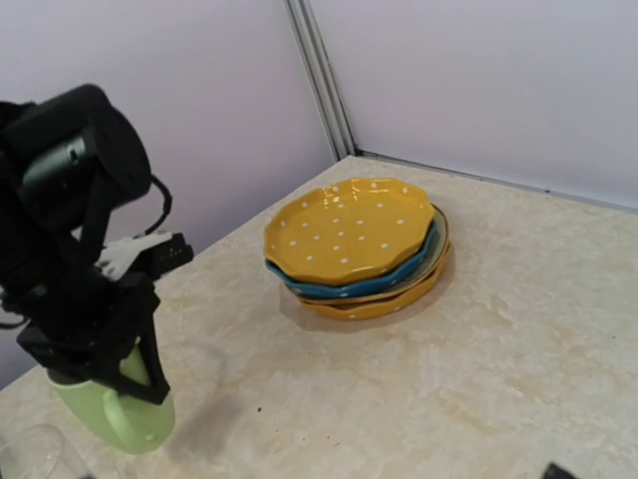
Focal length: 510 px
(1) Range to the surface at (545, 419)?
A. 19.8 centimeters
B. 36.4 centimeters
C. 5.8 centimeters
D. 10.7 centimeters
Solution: B
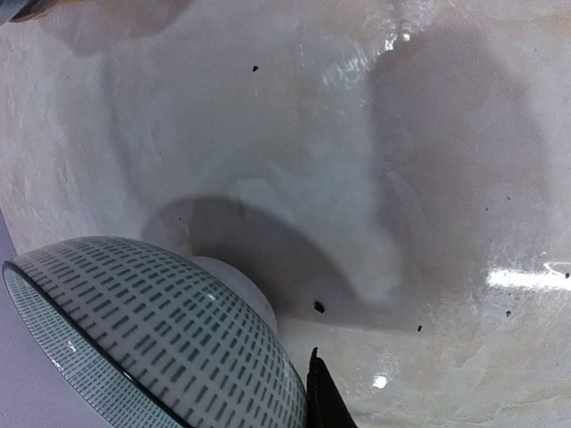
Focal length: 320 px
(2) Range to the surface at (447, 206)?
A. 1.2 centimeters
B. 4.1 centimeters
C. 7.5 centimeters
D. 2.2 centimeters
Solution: C
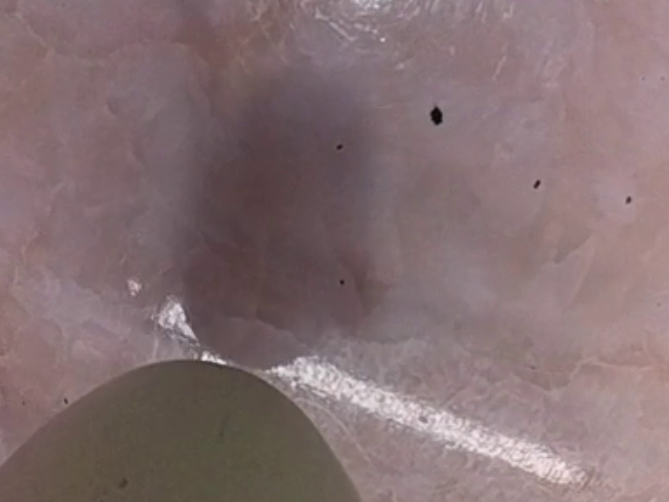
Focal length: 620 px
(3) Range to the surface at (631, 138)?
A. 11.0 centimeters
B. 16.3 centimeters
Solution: B
